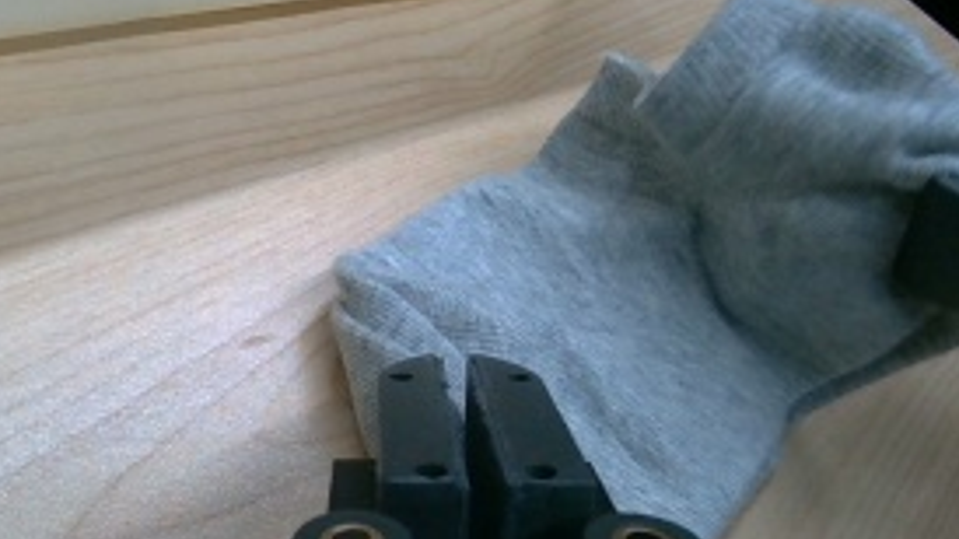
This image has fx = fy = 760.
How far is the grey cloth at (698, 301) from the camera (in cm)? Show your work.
Physical span ≈ 7.5 cm
Opposite edges: (564, 122), (789, 422)
Span in pixels = √((789 - 564)² + (422 - 122)²) = 375 px
Depth = focal length · physical span / span in pixels = 760 · 7.5 / 375 = 15.2 cm
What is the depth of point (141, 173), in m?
0.133
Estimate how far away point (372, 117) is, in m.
0.167
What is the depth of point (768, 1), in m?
0.127
